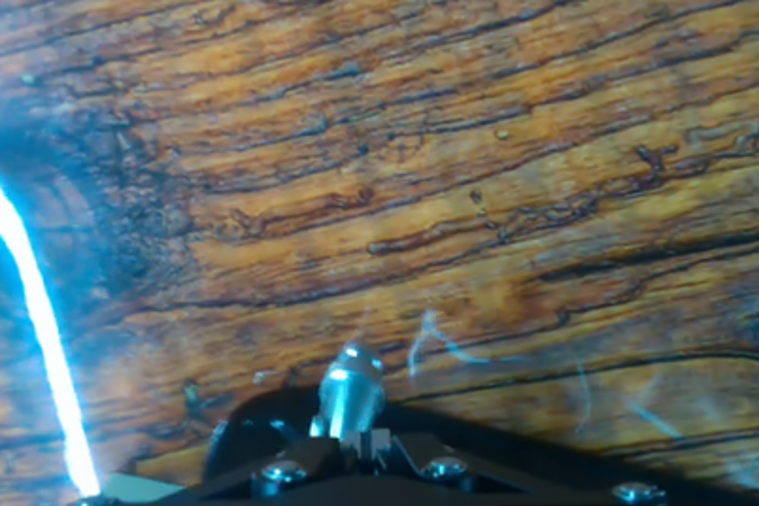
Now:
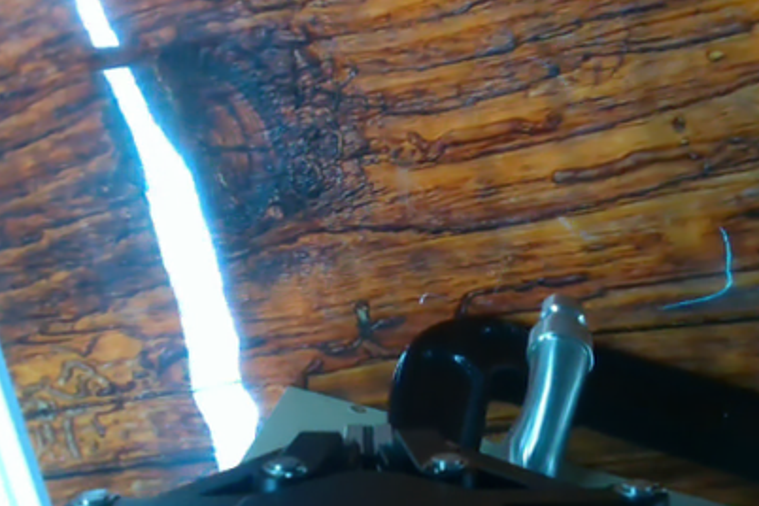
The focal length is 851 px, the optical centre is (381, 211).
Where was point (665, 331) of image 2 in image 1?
[479, 392]
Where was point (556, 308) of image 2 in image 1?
[353, 353]
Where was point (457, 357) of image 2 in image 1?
[277, 423]
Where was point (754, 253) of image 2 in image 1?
[551, 314]
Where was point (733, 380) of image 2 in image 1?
[544, 437]
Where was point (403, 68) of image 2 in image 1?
[224, 149]
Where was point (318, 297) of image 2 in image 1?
[144, 378]
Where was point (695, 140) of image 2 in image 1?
[491, 211]
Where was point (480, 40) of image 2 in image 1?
[295, 122]
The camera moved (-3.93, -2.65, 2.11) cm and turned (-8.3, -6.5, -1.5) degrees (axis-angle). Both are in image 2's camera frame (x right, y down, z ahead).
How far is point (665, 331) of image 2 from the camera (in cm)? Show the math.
Same point in image 1: (479, 392)
Lens distortion: small
With the camera's turn undone = (479, 392) rotated by (8.3, 6.5, 1.5) degrees = (572, 272)
Shift in x = 572 - 665 = -93 px
Pixels from centre = 572 - 381 = 191 px
Depth = (focal length * move right - pixels from centre * move ahead) / shift = (851 * (-3.93) - 191 * 2.11) / (-93) = (-3344.43 - 403.01) / (-93) = -3747.44 / (-93) = 40.3 cm
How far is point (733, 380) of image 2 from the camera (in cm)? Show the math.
Same point in image 1: (544, 437)
Lens distortion: small
With the camera's turn undone = (544, 437) rotated by (8.3, 6.5, 1.5) degrees = (636, 319)
Shift in x = 636 - 733 = -97 px
Pixels from centre = 636 - 381 = 255 px
Depth = (focal length * move right - pixels from centre * move ahead) / shift = (851 * (-3.93) - 255 * 2.11) / (-97) = (-3344.43 - 538.05) / (-97) = -3882.48 / (-97) = 40.0 cm
